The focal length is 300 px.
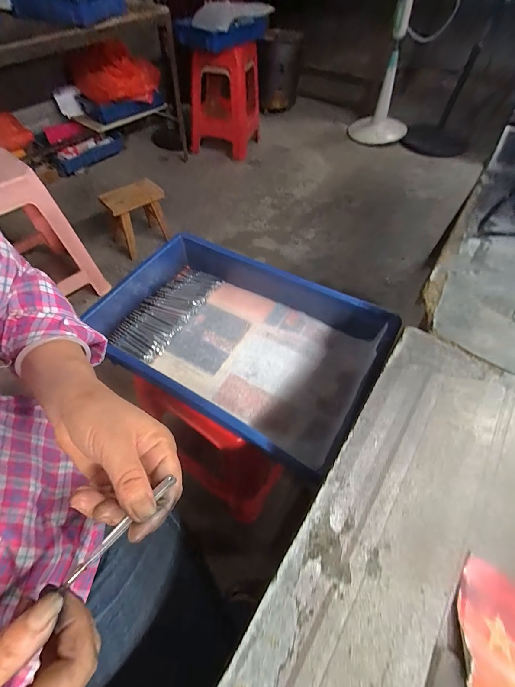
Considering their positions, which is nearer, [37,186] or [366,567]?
[366,567]

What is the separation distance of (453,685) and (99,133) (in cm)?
210.9

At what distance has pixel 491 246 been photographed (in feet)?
1.451

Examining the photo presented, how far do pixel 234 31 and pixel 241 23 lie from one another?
46 millimetres

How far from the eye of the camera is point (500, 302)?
38.2cm

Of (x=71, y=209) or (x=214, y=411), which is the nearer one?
(x=214, y=411)

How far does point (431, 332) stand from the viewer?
34.4 centimetres

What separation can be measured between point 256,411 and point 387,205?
1547 mm

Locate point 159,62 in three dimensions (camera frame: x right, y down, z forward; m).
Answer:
(-0.525, -1.455, 1.634)

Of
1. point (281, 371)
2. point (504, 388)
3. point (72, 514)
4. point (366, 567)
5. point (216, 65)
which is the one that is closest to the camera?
point (366, 567)

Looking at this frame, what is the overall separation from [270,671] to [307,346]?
40.3 cm

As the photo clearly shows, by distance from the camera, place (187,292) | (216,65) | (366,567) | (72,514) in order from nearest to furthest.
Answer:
(366,567) → (72,514) → (187,292) → (216,65)

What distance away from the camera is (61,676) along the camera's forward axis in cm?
13.2

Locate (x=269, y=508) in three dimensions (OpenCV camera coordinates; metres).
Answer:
(0.026, 0.435, 0.757)

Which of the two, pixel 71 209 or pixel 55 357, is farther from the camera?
pixel 71 209

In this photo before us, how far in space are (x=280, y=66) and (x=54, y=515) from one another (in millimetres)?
2446

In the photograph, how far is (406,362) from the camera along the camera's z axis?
319 mm

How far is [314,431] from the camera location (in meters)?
0.434

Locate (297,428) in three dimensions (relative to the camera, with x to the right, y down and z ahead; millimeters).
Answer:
(55, 129, 441)

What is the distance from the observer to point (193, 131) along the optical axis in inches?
69.26

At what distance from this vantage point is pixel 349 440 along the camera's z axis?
0.266 meters

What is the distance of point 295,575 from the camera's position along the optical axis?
0.204 metres

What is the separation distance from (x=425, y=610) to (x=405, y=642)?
2.5cm
